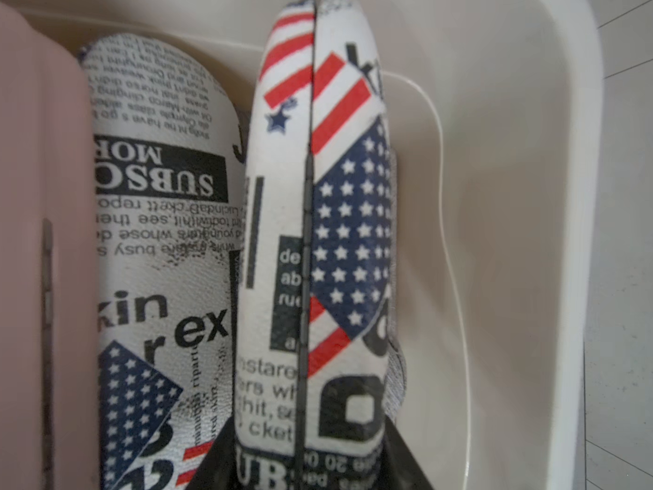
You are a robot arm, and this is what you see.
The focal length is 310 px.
farther-by the spot at pixel (x=215, y=138) vs the spot at pixel (x=12, y=397)	2.1 inches
depth to the spot at pixel (x=283, y=445)	2.6 inches
distance between the spot at pixel (x=479, y=416) and the spot at pixel (x=283, y=445)	4.0 inches
distance between the spot at pixel (x=276, y=397) and the spot at pixel (x=12, y=397)	2.2 inches
the spot at pixel (x=69, y=182) range from camera	2.8 inches
farthest of the spot at pixel (x=276, y=397) and the spot at pixel (x=479, y=416)	the spot at pixel (x=479, y=416)
depth of the spot at pixel (x=504, y=6)	3.9 inches
